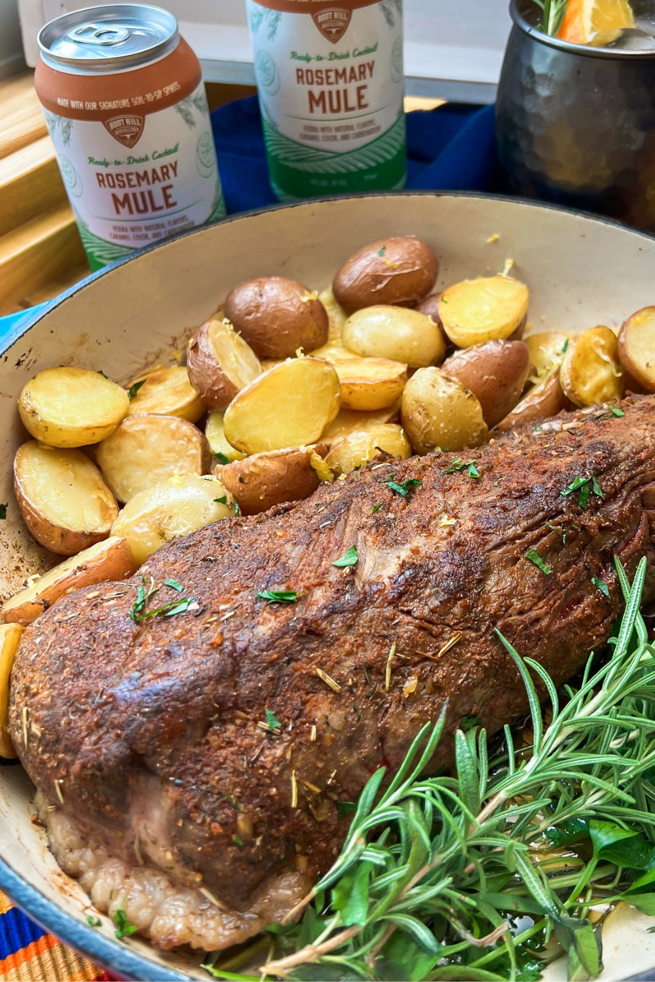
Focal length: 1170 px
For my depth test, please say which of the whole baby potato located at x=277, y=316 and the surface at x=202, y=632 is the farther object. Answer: whole baby potato located at x=277, y=316
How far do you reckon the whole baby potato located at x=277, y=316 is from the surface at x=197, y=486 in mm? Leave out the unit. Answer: 83
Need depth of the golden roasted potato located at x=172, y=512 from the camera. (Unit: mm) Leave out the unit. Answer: 392
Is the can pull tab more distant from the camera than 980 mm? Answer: No.
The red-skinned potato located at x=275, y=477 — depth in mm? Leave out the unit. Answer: 394
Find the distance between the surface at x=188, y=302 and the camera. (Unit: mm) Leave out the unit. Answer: 475
